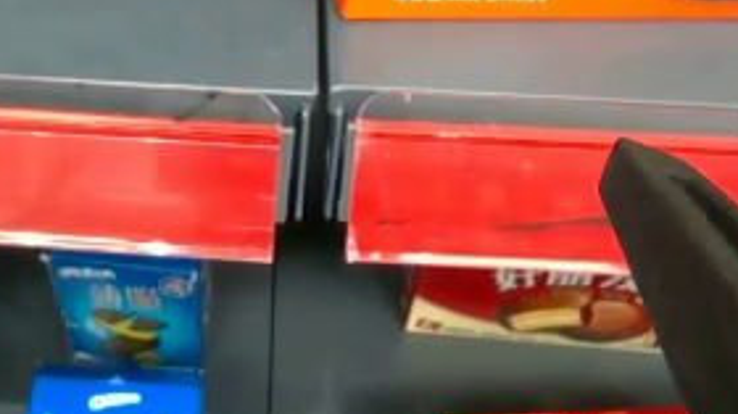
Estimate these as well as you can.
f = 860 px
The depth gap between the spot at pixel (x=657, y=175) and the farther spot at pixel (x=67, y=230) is 5 in.
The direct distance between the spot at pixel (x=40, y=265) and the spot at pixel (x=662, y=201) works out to 24 in.
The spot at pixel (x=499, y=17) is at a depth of 10 in.
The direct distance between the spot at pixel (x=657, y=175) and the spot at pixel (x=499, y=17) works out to 6 in.
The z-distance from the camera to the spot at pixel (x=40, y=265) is 25 in.
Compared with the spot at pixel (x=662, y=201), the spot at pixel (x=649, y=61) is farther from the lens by 5 in.
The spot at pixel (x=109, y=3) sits 10 in from the camera.
